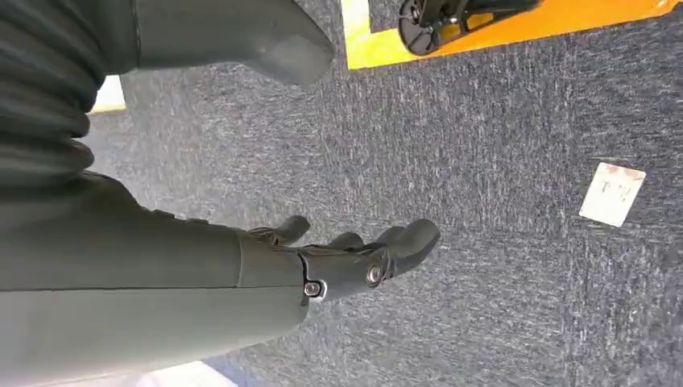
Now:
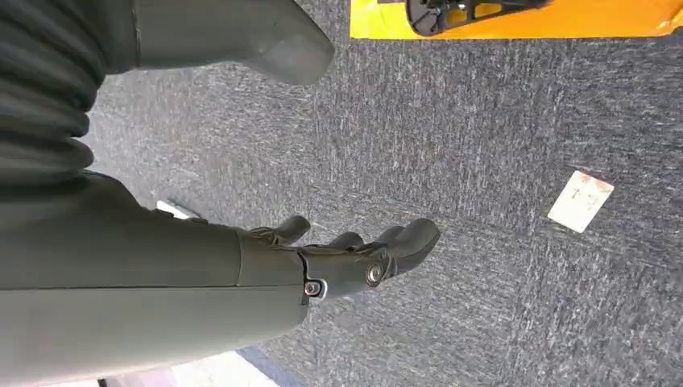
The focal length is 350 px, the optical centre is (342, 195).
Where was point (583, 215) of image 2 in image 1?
[618, 208]
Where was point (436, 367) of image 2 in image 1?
out of view
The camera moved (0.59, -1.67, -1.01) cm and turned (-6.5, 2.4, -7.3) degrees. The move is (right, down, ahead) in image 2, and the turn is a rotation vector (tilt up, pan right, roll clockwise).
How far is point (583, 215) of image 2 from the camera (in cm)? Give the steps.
In image 1: (618, 208)
Lens distortion: small
Without the rotation = (618, 208) rotated by (6.5, -2.4, 7.3) degrees = (593, 201)
Parallax in y = 201 − 215 = -14 px
Pixels from centre = 201 − 195 = 6 px
Depth = (focal length × move down − pixels from centre × move ahead) / parallax = (350 × (-1.67) − 6 × (-1.01)) / (-14) = (-584.5 − (-6.06)) / (-14) = -578.44 / (-14) = 41.3 cm
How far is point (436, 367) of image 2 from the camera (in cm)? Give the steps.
In image 1: out of view, so can't triangulate
Depth by eye ≈ 58.3 cm
